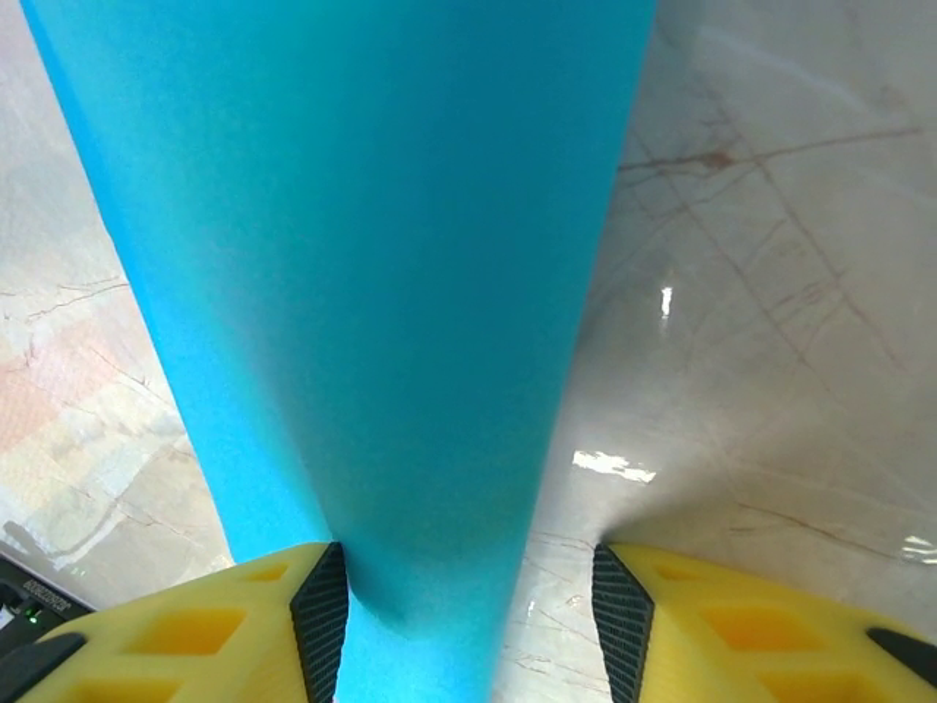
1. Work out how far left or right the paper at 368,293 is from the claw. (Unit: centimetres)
My estimate is 1.4 cm left.
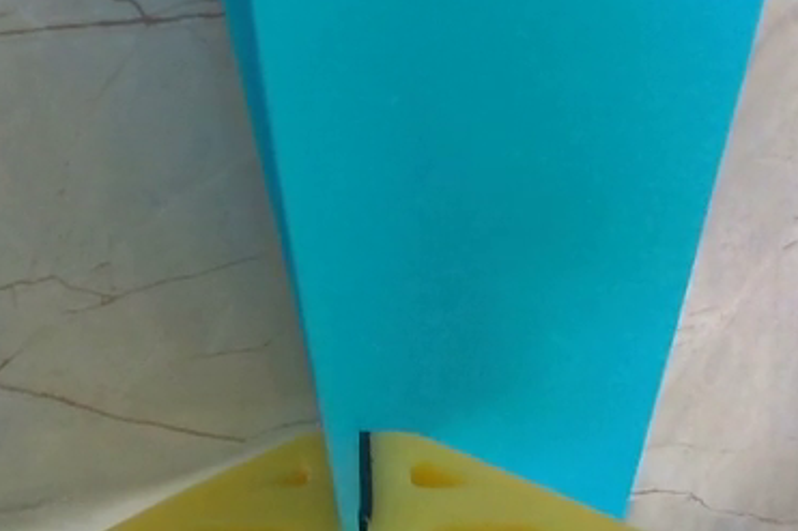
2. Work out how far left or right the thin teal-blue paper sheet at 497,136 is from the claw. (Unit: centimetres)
My estimate is 1.6 cm right.
